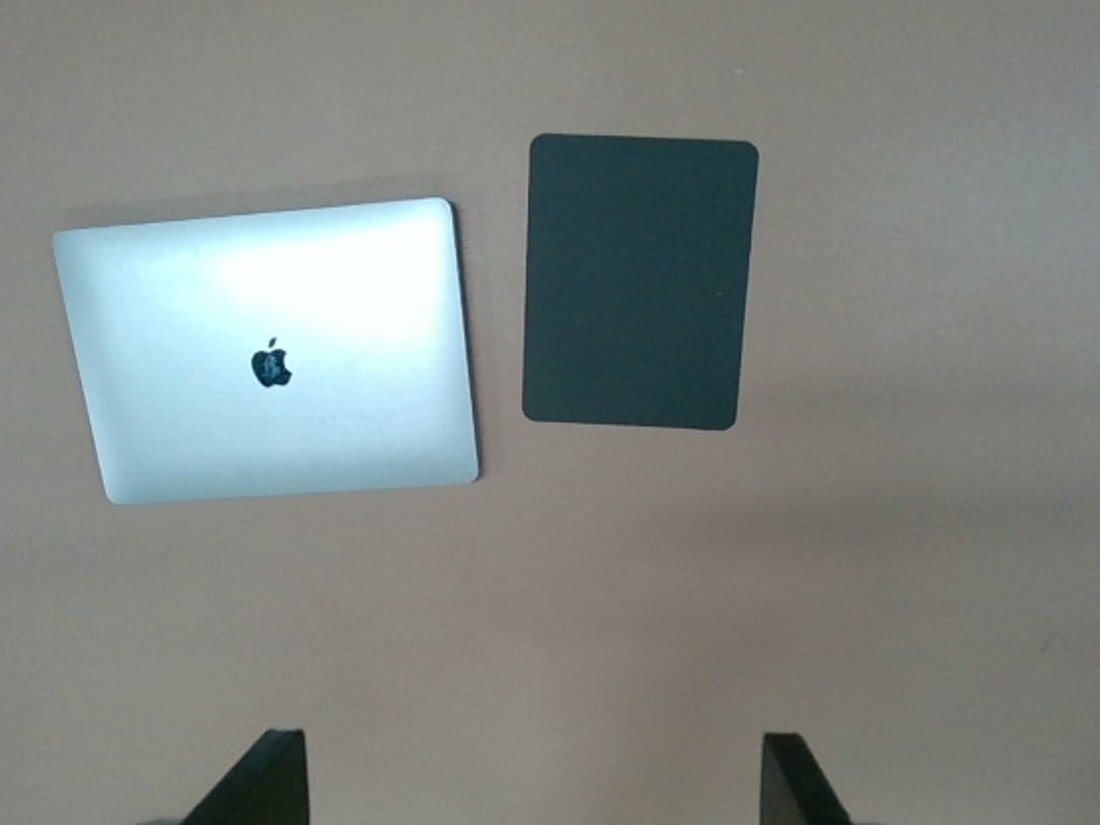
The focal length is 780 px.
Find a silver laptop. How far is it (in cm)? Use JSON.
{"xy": [268, 353], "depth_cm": 58.6}
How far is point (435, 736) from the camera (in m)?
0.661
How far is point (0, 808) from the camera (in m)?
0.690
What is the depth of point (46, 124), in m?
0.562
